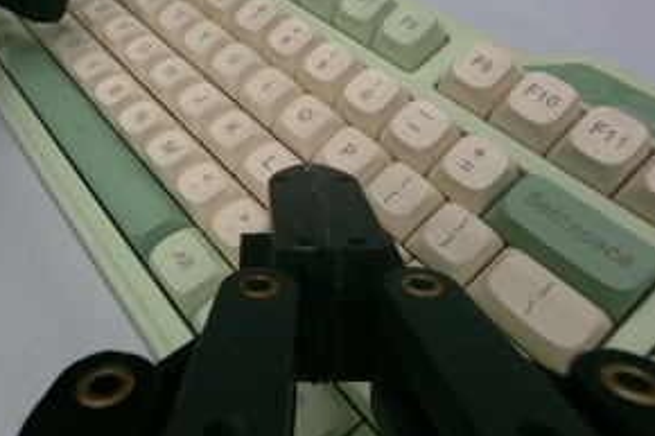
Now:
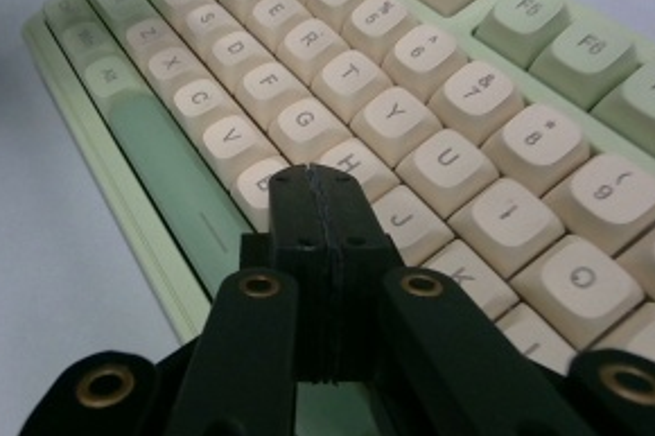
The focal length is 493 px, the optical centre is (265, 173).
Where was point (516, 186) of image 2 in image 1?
[273, 69]
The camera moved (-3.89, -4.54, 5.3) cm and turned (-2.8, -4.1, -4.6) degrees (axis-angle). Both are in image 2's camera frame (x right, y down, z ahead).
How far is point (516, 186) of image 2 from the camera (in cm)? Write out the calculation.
In image 1: (273, 69)
Lens distortion: small
Without the rotation = (273, 69) rotated by (2.8, 4.1, 4.6) degrees = (318, 45)
Shift in x = 318 - 516 = -198 px
Pixels from centre = 318 - 265 = 53 px
Depth = (focal length * move right - pixels from centre * move ahead) / shift = (493 * (-3.89) - 53 * 5.3) / (-198) = (-1917.77 - 280.9) / (-198) = -2198.67 / (-198) = 11.1 cm
